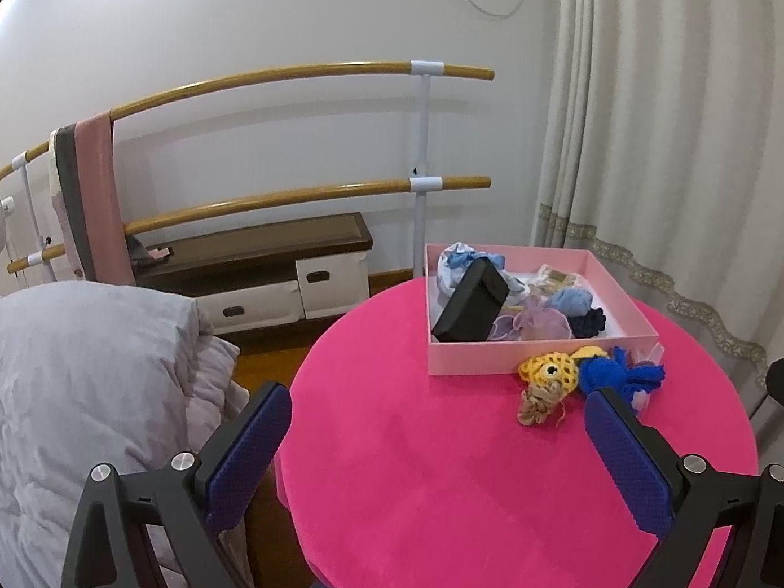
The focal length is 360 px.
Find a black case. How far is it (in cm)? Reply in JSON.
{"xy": [474, 306], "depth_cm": 45.3}
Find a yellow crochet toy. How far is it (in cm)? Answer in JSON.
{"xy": [552, 374], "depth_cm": 36.9}
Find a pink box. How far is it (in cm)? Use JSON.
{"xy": [633, 321], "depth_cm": 44.5}
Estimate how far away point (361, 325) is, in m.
0.502
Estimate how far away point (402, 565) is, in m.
0.229
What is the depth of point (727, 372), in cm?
92.0
